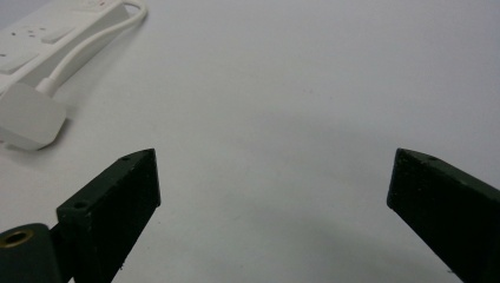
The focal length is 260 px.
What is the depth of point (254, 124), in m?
0.177
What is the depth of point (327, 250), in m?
0.123
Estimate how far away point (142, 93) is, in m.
0.208
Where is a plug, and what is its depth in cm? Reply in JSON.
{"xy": [32, 114], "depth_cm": 16.9}
